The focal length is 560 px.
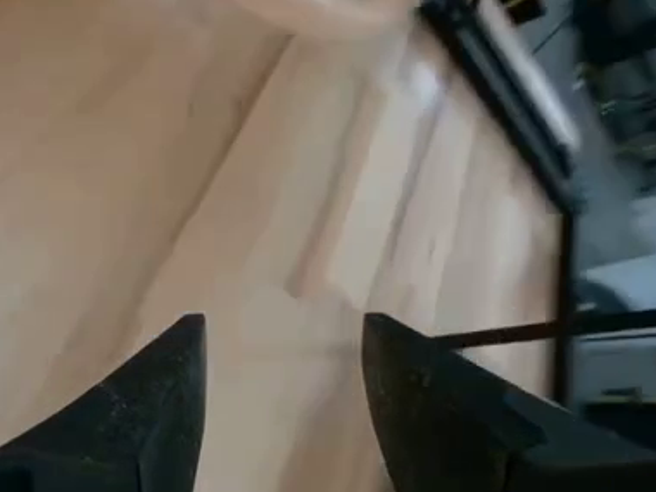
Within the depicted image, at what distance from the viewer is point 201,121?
291 mm

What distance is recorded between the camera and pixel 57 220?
0.717ft

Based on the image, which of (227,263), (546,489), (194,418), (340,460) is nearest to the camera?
(546,489)

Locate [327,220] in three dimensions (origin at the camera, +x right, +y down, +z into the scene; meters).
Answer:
(-0.002, -0.016, 0.355)

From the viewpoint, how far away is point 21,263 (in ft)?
0.667

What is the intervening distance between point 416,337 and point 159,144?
0.207 meters

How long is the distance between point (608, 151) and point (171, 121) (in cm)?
416.4

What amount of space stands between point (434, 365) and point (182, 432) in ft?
0.124

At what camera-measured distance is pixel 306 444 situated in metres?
0.302

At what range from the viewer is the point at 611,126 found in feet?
13.653

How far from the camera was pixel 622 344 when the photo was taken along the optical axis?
9.106 ft

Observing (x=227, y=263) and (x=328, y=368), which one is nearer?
(x=227, y=263)

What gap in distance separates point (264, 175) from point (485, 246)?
26.2cm

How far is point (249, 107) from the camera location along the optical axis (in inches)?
12.70

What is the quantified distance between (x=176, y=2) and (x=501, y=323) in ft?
1.204

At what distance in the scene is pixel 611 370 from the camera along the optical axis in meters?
2.859

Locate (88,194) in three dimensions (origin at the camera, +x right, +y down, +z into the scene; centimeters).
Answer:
(-10.5, -2.3, 23.1)

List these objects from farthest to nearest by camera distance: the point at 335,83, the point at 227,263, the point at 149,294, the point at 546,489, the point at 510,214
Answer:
the point at 510,214 → the point at 335,83 → the point at 227,263 → the point at 149,294 → the point at 546,489

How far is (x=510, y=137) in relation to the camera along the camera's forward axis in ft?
2.005

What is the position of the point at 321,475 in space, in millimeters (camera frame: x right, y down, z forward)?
(-4, 124, 307)

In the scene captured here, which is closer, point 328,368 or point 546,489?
point 546,489

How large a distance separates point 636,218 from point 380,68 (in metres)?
3.962
